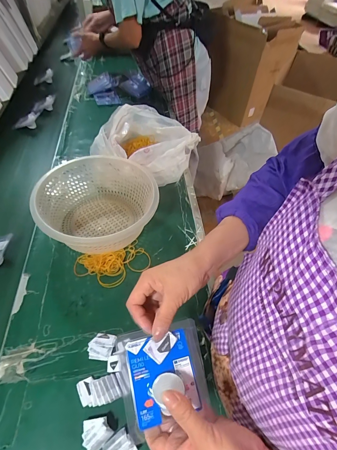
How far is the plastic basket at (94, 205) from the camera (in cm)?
60.5
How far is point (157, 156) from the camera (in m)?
0.68
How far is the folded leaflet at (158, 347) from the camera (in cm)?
30.7
